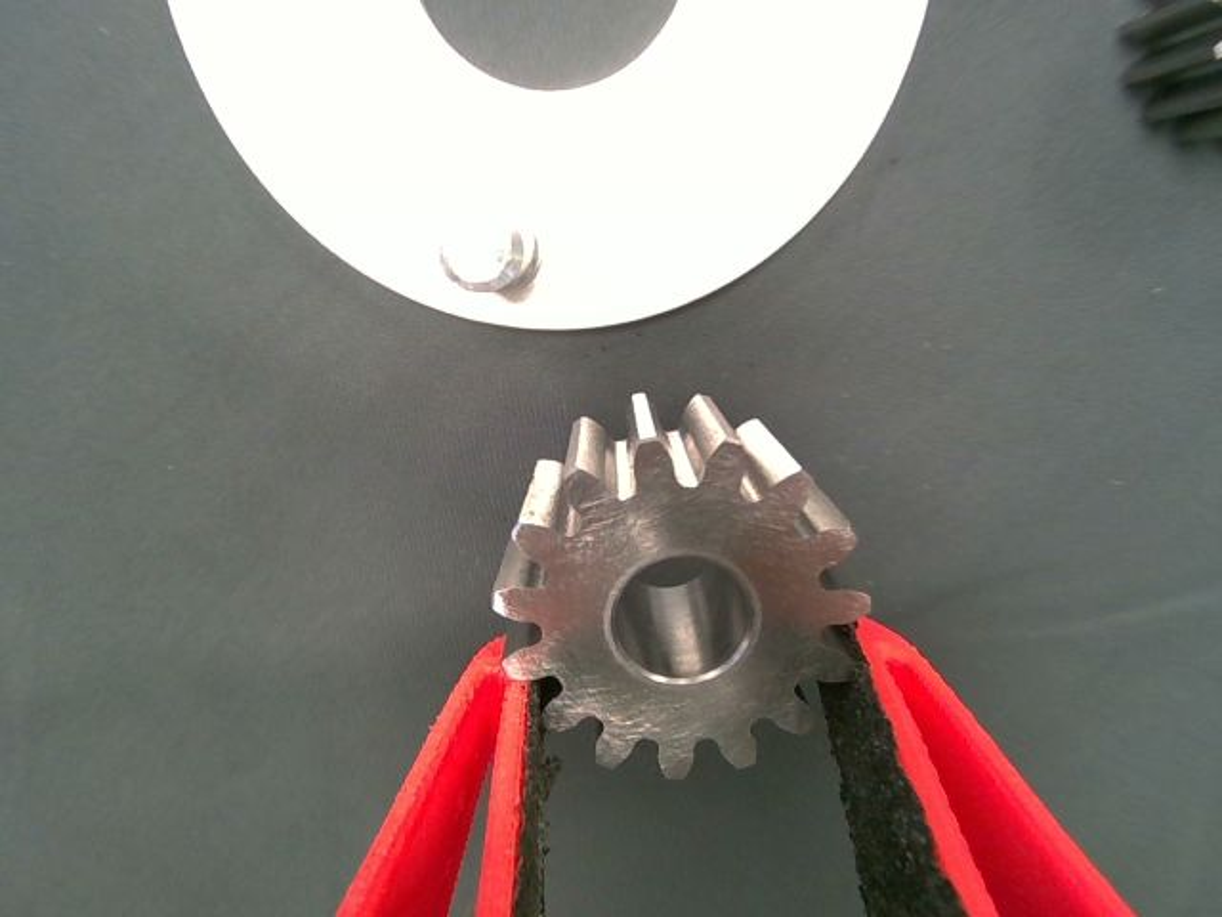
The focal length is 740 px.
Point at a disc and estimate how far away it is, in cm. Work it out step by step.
Pixel: (655, 180)
Edges: (249, 164), (854, 164)
Size in the image = 854 - 249 = 605 px
Physical size ≈ 11.4 cm
Depth = focal length × physical size / size in the image = 740 × 11.4 / 605 = 13.9 cm
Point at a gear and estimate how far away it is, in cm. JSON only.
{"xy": [613, 568], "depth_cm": 7.9}
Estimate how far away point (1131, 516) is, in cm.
16.8
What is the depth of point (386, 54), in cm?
13.3
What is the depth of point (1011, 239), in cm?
14.9
